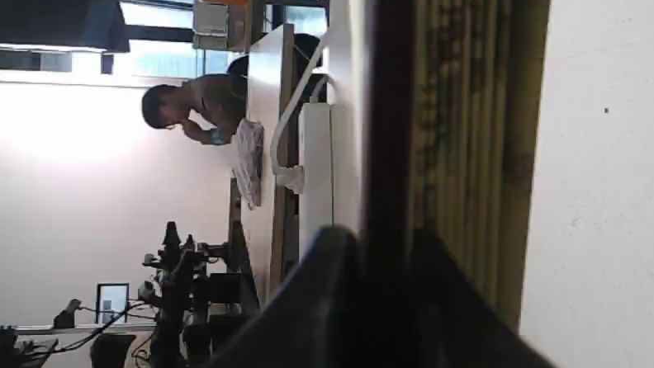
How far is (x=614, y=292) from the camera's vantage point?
0.274 meters

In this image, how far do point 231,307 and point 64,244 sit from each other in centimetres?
207.1

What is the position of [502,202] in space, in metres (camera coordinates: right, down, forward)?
(0.027, 0.003, 0.115)

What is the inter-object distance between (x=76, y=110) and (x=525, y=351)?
440.6 centimetres

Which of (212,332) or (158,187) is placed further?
(158,187)

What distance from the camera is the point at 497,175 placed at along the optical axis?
4.44 inches

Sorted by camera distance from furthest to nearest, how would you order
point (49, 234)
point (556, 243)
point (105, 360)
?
point (49, 234)
point (105, 360)
point (556, 243)

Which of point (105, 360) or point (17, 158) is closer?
point (105, 360)

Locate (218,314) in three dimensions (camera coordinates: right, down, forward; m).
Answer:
(-0.284, 0.342, 2.068)

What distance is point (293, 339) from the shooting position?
0.275 ft

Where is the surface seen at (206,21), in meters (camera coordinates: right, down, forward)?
(-0.558, -0.750, 3.454)

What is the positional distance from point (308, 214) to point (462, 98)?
0.781 meters

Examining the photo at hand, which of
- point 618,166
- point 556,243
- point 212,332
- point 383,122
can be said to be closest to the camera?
point 383,122

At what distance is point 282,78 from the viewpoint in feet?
5.564

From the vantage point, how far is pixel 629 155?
0.263m

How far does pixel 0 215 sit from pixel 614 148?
13.520 feet

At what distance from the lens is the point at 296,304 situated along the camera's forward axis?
0.302ft

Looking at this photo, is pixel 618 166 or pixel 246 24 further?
pixel 246 24

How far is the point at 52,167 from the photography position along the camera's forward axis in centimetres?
409.0

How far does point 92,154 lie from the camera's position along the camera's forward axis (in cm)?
413.3

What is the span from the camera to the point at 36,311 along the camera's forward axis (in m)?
3.871
